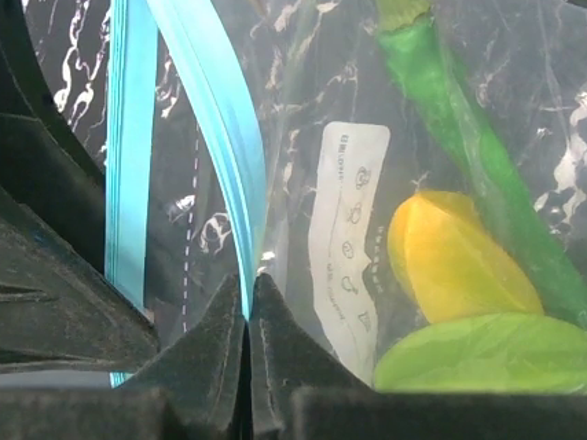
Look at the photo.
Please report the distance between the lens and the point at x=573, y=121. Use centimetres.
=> Roughly 31.6 centimetres from the viewpoint.
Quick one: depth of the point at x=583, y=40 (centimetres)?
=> Estimated at 31.4 centimetres.
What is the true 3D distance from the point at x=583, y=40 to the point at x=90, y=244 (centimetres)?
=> I get 26.9 centimetres.
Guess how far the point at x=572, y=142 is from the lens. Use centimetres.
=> Around 31.6 centimetres.
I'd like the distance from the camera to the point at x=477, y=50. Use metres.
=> I'd say 0.335 metres.
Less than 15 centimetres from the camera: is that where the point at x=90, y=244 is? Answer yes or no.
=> No
